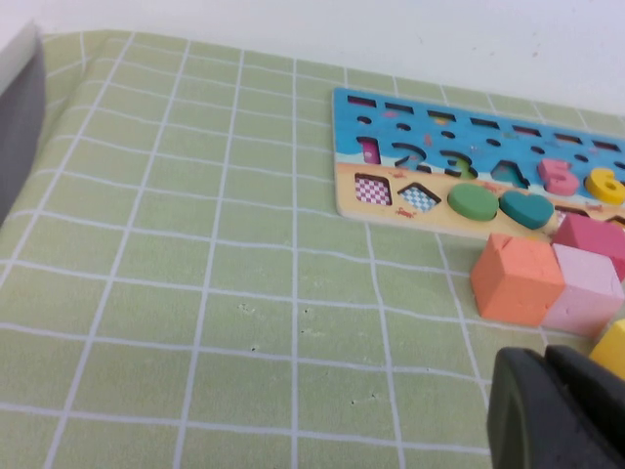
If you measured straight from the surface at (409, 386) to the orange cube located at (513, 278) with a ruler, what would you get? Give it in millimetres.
82 mm.
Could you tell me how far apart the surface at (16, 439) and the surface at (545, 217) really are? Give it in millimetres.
332 mm.
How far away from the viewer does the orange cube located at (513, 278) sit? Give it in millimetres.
312 mm.
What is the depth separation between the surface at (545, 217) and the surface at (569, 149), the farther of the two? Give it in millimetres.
109 mm.
